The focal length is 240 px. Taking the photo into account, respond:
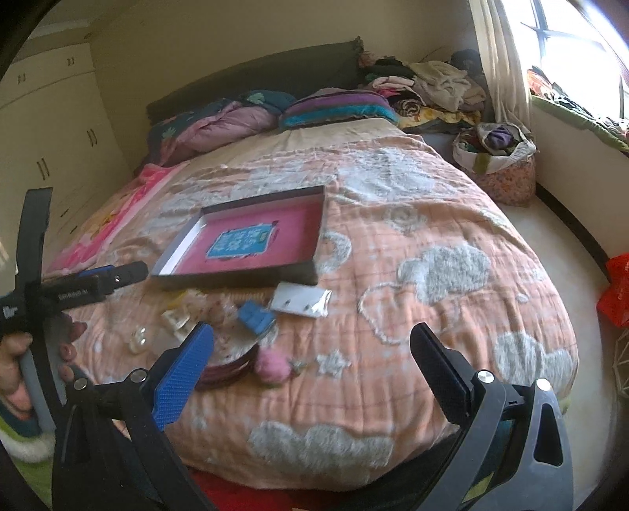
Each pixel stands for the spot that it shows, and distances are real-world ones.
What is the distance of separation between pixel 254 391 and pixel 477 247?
36.3 centimetres

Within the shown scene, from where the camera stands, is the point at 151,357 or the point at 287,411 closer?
the point at 287,411

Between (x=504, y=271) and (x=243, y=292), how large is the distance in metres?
0.382

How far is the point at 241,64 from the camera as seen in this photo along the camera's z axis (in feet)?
5.268

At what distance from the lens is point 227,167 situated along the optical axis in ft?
2.765

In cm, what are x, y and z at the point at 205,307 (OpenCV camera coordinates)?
(-14.1, 6.5, 29.1)

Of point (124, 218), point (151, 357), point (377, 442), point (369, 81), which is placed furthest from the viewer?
point (369, 81)

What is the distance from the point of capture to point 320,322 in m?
0.279

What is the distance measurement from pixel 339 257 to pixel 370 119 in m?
1.076

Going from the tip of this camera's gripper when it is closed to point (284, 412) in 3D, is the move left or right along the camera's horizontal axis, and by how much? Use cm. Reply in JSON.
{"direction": "left", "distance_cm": 3.1}

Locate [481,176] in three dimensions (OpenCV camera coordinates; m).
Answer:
(1.003, -0.483, 1.122)

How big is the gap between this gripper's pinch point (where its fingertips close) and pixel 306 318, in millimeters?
165

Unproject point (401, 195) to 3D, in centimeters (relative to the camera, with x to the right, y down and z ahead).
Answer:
(17.7, -12.4, 45.0)

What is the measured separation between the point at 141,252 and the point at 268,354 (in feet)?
1.615

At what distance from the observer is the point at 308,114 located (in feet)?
3.712

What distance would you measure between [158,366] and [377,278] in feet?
0.914

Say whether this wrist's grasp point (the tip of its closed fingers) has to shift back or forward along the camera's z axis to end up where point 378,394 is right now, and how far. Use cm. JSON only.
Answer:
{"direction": "forward", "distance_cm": 7.7}

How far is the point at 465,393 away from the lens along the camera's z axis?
60 millimetres

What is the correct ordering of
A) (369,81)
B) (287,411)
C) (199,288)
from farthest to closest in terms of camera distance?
1. (369,81)
2. (199,288)
3. (287,411)

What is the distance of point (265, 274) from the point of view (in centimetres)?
31.7

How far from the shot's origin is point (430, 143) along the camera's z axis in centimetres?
138.1

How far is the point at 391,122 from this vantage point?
43.93 inches

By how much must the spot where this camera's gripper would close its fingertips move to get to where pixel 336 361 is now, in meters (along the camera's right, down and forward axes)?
(0.024, 0.074, 0.110)

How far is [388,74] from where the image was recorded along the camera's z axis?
1317mm

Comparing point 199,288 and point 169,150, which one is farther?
point 169,150

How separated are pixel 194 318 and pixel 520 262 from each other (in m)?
0.481

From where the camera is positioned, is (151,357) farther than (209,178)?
No
